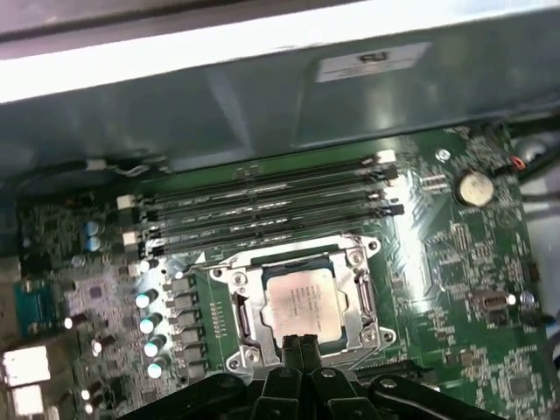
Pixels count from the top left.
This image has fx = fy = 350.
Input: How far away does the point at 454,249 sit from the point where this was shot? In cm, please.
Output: ~21.1 cm
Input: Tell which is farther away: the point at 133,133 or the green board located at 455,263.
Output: the green board located at 455,263
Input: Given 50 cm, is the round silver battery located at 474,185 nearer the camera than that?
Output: yep
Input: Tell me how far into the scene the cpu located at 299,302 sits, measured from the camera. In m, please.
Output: ~0.201 m
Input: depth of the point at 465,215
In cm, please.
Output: ~21.1 cm
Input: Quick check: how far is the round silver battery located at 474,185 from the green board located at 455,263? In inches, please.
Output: ~1.9 in
